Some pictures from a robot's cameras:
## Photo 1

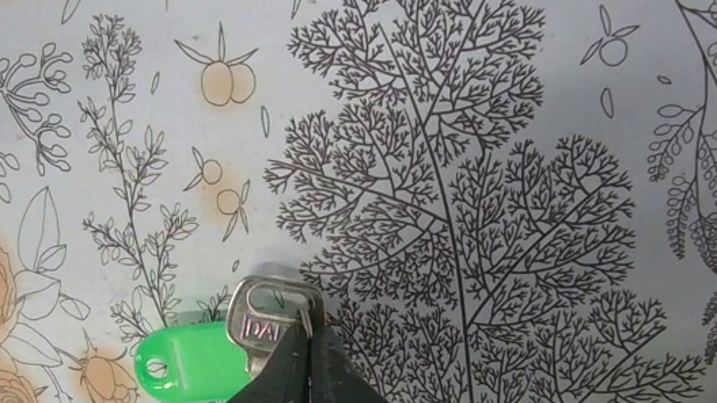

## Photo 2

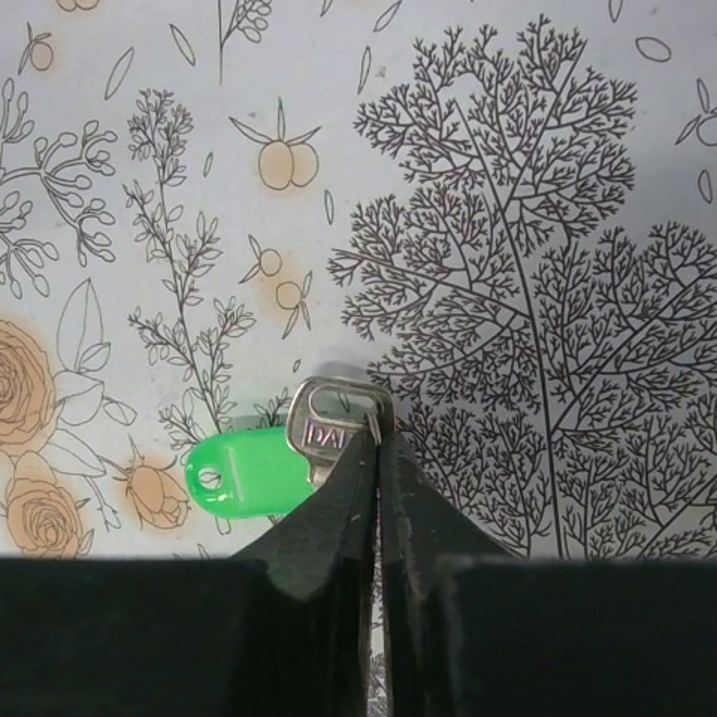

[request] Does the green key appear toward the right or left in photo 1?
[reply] Left.
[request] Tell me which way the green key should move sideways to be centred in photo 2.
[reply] Right.
